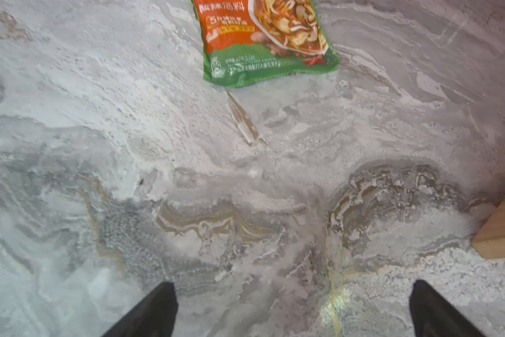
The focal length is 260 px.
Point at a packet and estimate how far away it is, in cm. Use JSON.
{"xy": [264, 40], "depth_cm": 23.0}
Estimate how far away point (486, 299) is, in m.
0.183
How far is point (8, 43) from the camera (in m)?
0.215
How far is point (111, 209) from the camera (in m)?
0.175
